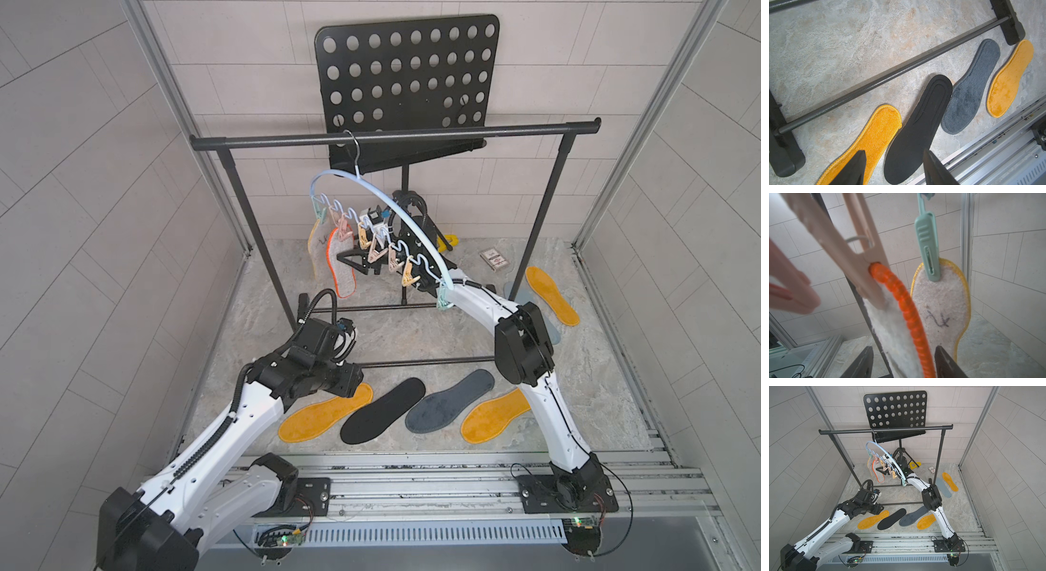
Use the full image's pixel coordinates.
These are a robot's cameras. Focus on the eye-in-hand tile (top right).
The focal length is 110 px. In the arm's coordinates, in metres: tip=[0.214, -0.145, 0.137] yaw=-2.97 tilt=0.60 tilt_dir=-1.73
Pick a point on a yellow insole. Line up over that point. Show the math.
Yellow insole: at (878, 133)
Spot straight below the gripper: (881, 125)
Error right in the picture ≈ -0.007 m
Error up in the picture ≈ -0.014 m
Picture right, in the arm's axes = (cos(yaw), sin(yaw)) = (cos(-2.97), sin(-2.97)) = (-0.985, -0.171)
Picture up, in the arm's axes = (-sin(yaw), cos(yaw)) = (0.171, -0.985)
Move = error right × picture right + error up × picture up = -0.007 × (-0.985, -0.171) + (-0.014) × (0.171, -0.985) = (0.005, 0.015) m
Target = tip + move = (0.214, -0.145) + (0.005, 0.015) = (0.219, -0.130) m
Length of the move = √(0.005² + 0.015²) = 0.016 m
Lined up before the move (within 0.02 m)? 0.016 < 0.02, so yes
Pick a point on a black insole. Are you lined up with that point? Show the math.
Black insole: at (920, 125)
Spot straight below the gripper: (881, 125)
Error right in the picture ≈ 0.082 m
Error up in the picture ≈ -0.002 m
Picture right, in the arm's axes = (cos(yaw), sin(yaw)) = (cos(-2.97), sin(-2.97)) = (-0.985, -0.171)
Picture up, in the arm's axes = (-sin(yaw), cos(yaw)) = (0.171, -0.985)
Move = error right × picture right + error up × picture up = 0.082 × (-0.985, -0.171) + (-0.002) × (0.171, -0.985) = (-0.081, -0.012) m
Target = tip + move = (0.214, -0.145) + (-0.081, -0.012) = (0.133, -0.157) m
Length of the move = √((-0.081)² + (-0.012)²) = 0.082 m
Lined up (within 0.02 m)? 0.082 ≥ 0.02, so no
